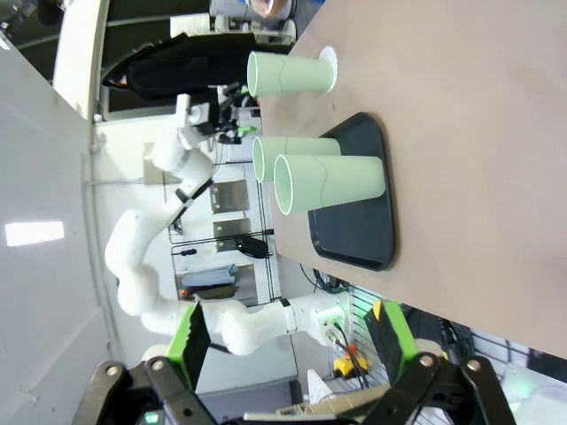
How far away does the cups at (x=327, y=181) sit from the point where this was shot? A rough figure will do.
0.44 metres
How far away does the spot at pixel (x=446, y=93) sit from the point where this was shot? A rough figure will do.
0.33 metres
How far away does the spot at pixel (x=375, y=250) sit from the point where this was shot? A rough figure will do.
0.53 metres
